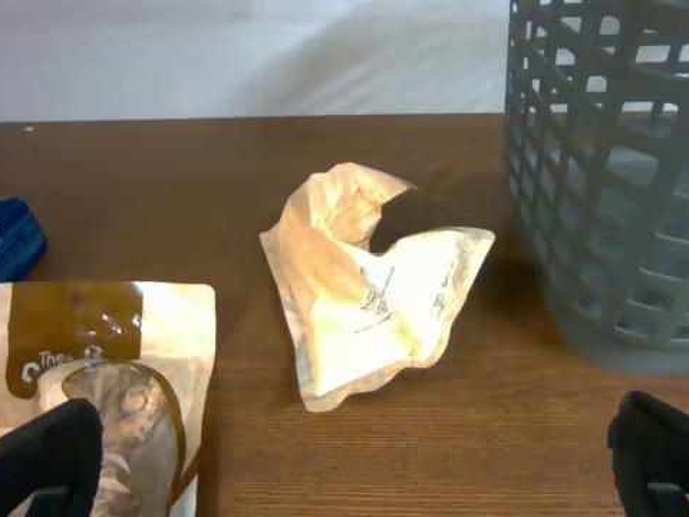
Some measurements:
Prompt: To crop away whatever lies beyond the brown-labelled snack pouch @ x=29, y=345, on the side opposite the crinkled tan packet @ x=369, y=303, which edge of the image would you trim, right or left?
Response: left

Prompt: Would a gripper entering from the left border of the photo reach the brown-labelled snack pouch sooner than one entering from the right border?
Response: yes

